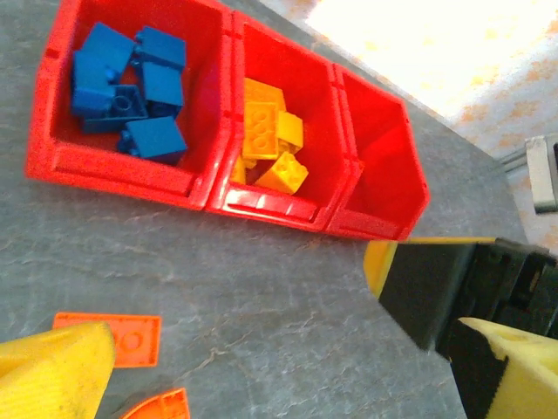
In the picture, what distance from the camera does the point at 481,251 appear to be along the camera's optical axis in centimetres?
16.1

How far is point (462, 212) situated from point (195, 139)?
1.597 ft

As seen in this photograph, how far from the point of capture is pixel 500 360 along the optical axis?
7.2 centimetres

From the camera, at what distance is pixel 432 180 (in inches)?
22.15

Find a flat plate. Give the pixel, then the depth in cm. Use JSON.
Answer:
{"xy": [122, 339], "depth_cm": 22.4}

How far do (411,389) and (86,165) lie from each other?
374mm

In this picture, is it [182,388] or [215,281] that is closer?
[182,388]

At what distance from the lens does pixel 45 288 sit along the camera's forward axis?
0.219m

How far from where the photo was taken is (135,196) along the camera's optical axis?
248 mm

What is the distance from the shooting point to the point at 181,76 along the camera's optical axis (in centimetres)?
33.2

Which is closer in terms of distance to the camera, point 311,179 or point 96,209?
point 96,209

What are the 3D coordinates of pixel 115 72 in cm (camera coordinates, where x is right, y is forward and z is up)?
(-12.6, 26.9, 10.9)

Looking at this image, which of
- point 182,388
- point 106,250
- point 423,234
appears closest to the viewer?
point 182,388

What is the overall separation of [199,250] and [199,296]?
0.038 metres

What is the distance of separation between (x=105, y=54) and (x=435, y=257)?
0.907 ft

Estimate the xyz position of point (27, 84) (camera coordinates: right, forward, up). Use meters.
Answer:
(-0.190, 0.261, 0.097)

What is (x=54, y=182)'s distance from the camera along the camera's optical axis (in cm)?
24.6

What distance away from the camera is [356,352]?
1.115 ft
